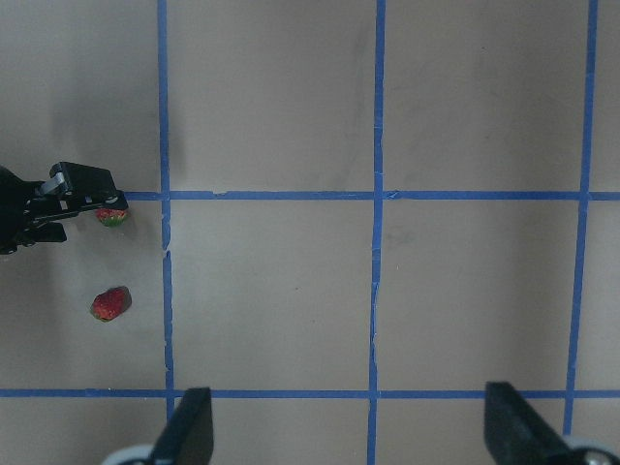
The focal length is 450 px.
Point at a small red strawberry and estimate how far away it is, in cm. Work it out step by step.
Location: (112, 302)
Opposite edges: (105, 292), (118, 316)
Size in the image = sqrt((118 - 105)^2 + (316 - 292)^2) = 27 px
Real size ≈ 3.1 cm
Depth = focal length * real size / size in the image = 450 * 3.1 / 27 = 51.7 cm
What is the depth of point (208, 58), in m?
0.500
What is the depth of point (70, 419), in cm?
54.4
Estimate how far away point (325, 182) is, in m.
0.515
